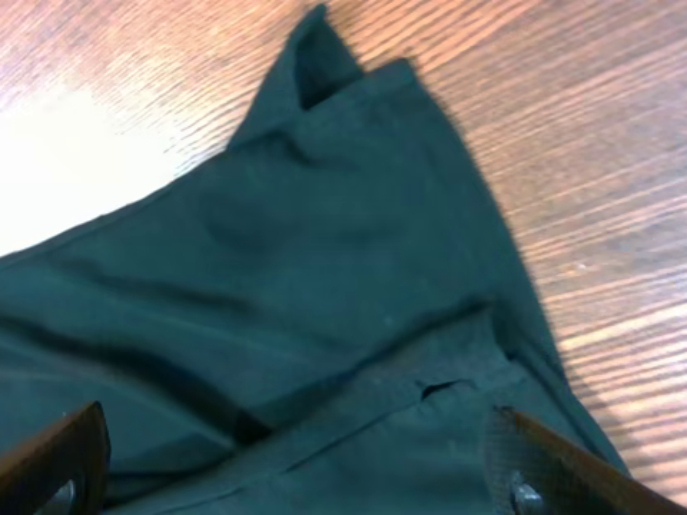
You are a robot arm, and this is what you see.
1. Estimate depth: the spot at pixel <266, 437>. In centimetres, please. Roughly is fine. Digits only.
24
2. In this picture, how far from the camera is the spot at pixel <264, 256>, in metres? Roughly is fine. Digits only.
0.22
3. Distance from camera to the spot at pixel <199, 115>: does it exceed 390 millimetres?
No.
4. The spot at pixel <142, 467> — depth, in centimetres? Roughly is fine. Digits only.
26
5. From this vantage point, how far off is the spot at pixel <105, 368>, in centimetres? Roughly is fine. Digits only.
26
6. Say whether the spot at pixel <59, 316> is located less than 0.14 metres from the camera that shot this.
No.
